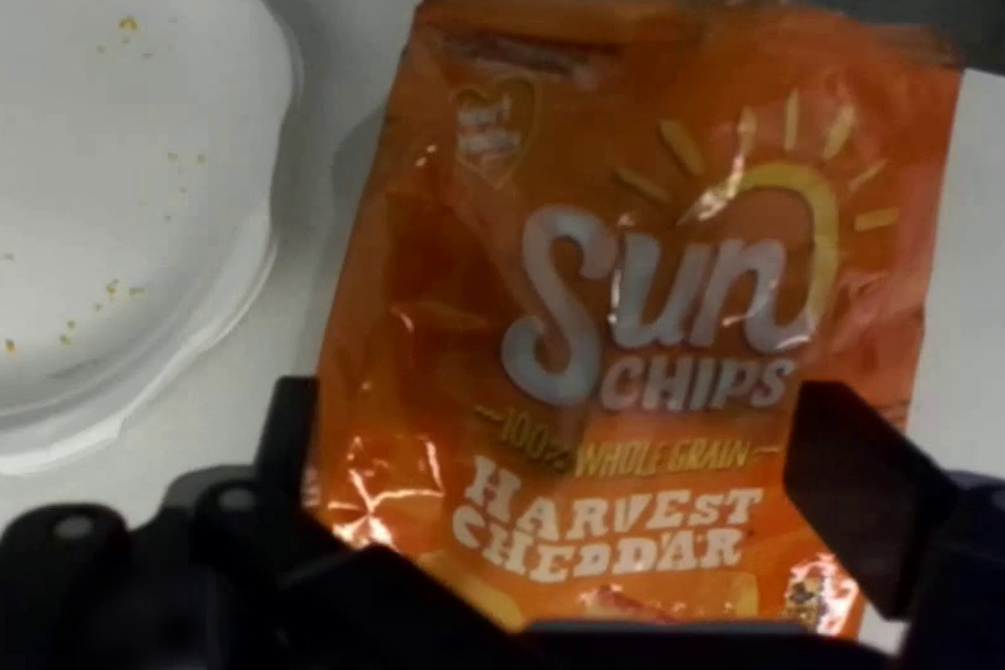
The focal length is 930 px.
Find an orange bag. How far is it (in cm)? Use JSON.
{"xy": [644, 224], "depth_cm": 15.0}
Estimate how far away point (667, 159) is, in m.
0.148
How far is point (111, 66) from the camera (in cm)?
21.3
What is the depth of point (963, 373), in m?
0.216
